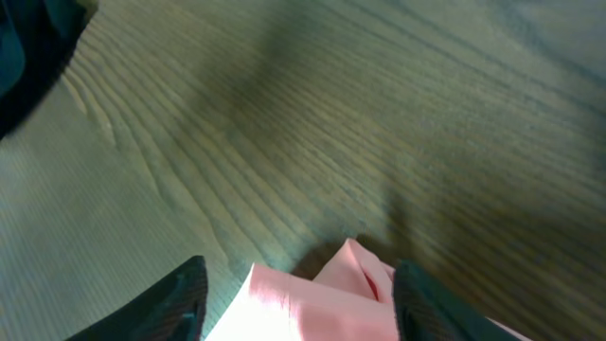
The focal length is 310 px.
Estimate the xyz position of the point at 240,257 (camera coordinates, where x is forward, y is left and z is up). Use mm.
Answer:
(203, 39, -58)

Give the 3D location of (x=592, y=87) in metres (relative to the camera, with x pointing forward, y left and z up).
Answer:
(0.166, -0.159, 0.044)

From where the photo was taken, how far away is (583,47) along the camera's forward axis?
17.4 cm

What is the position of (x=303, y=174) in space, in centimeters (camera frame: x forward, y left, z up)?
(20.6, -0.2, -0.4)

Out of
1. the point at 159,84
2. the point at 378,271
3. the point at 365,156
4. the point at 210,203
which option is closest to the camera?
the point at 378,271

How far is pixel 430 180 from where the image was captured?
179mm

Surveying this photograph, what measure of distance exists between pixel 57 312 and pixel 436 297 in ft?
0.956

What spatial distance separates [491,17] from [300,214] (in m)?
0.177

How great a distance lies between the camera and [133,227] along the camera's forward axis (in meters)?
0.239

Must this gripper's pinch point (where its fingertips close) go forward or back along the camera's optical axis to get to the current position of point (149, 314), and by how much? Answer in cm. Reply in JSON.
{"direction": "back", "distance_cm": 3.4}

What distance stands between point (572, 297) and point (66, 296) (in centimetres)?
33.0

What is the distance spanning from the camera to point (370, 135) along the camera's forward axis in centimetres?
19.9

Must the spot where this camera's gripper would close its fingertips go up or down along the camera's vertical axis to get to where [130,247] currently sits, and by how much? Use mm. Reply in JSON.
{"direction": "down", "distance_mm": 26}

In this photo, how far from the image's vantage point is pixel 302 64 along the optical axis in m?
0.233

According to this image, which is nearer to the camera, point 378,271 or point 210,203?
point 378,271

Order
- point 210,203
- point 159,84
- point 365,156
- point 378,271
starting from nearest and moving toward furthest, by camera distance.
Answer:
point 378,271, point 365,156, point 210,203, point 159,84

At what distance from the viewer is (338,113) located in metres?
0.212

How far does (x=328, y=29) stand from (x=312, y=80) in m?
0.044

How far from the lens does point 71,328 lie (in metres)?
0.230

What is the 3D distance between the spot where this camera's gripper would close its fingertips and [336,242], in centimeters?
9.4

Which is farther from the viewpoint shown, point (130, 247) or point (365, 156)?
point (130, 247)

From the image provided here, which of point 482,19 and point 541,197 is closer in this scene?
point 541,197

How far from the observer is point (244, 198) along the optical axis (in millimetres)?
215

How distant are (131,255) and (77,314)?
62mm

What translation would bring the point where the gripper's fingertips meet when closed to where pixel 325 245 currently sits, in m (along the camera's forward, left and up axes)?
(0.093, -0.016, -0.012)

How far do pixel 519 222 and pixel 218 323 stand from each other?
183 mm

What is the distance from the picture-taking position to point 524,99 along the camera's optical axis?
0.576 feet
